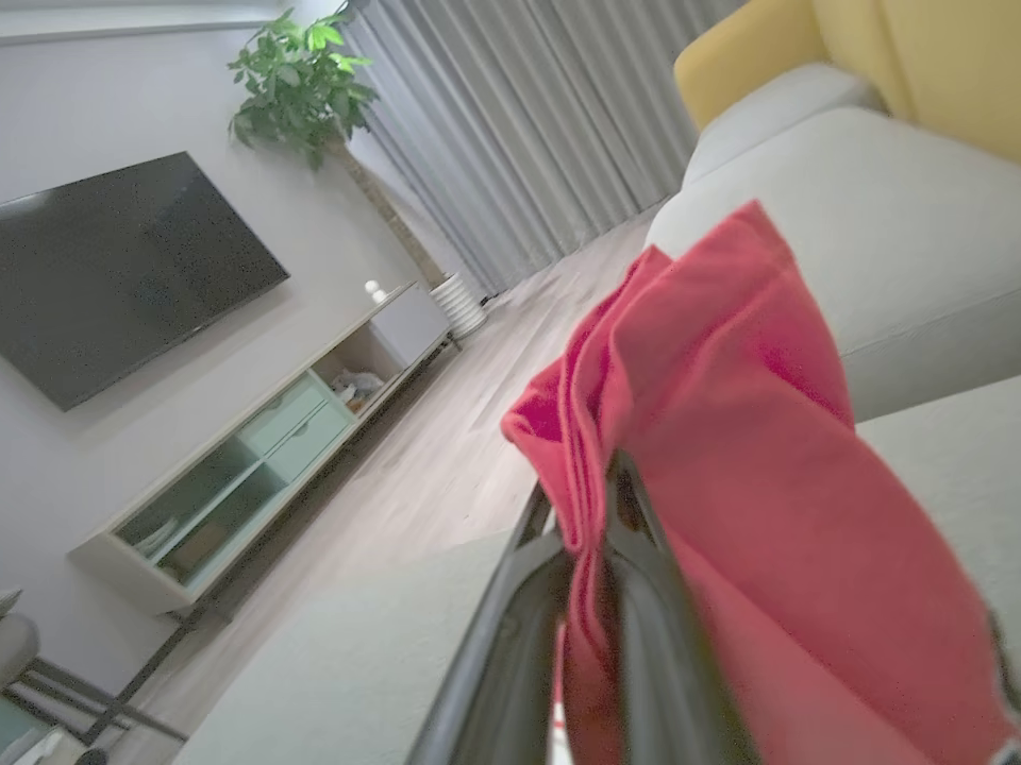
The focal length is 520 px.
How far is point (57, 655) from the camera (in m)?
1.568
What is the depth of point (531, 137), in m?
3.370
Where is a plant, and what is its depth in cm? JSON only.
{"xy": [310, 99], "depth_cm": 275.0}
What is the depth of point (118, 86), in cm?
224.8
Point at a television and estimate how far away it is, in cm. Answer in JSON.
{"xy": [87, 272], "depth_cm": 188.6}
